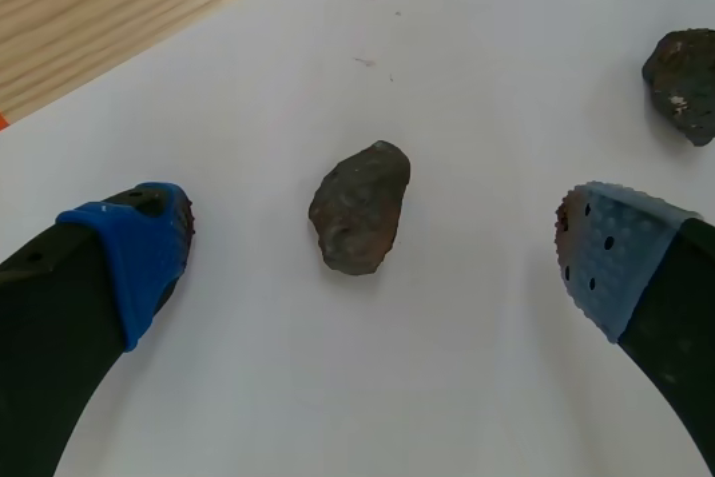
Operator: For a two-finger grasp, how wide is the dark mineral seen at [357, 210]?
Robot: 1.8 centimetres.
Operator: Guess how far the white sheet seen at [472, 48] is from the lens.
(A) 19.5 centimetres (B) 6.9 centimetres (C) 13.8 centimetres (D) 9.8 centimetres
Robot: C
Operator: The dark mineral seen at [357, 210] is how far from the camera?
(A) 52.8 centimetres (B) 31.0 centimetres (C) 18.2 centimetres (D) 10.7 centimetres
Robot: D
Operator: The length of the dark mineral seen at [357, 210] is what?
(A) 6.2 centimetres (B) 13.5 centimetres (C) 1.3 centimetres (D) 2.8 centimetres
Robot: D
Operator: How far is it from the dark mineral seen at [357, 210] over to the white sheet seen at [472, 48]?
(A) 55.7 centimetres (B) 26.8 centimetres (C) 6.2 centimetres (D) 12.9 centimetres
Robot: C
